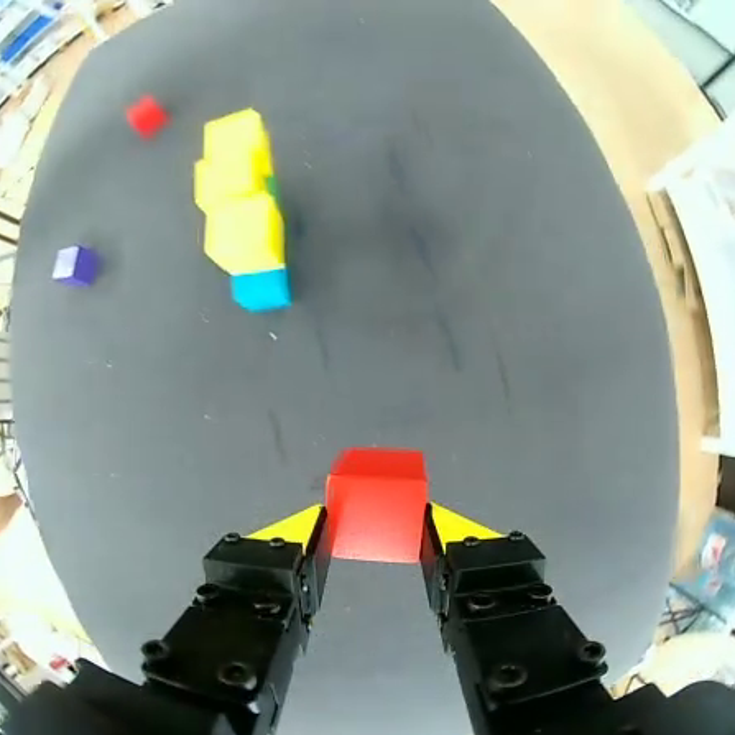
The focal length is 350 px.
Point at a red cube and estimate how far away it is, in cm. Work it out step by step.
Location: (374, 502)
Edges: (326, 500), (424, 508)
Size in the image = sqrt((424 - 326)^2 + (508 - 500)^2) = 98 px
Physical size ≈ 2.9 cm
Depth = focal length * physical size / size in the image = 350 * 2.9 / 98 = 10.4 cm
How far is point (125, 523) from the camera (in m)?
0.22
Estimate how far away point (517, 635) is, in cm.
5.1
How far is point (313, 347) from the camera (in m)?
0.23
